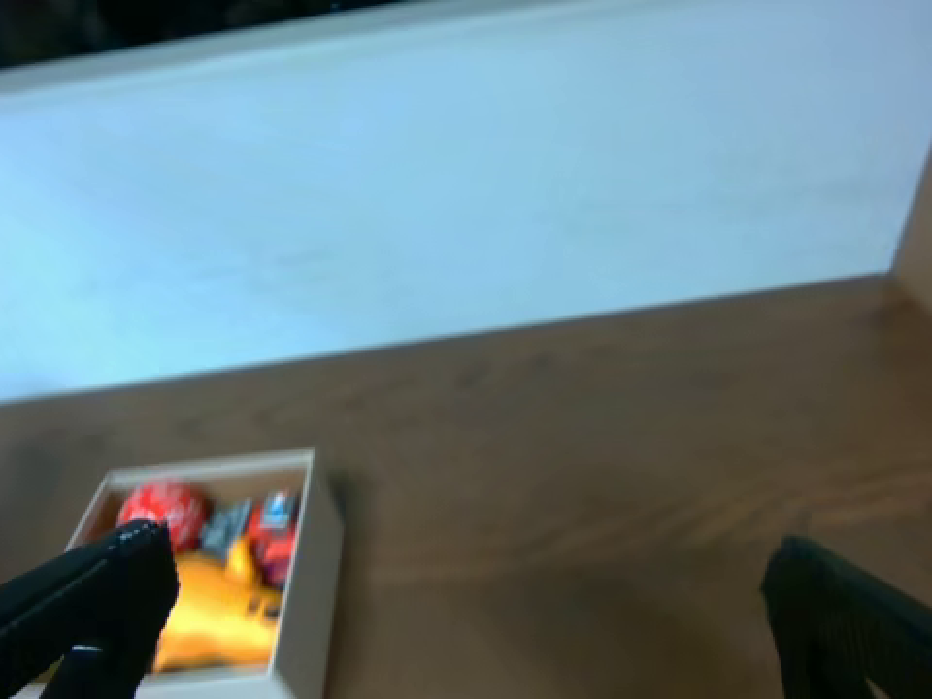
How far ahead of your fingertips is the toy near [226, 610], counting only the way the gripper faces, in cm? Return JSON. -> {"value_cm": 25.8}
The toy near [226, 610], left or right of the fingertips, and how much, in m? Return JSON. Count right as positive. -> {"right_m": -0.173}
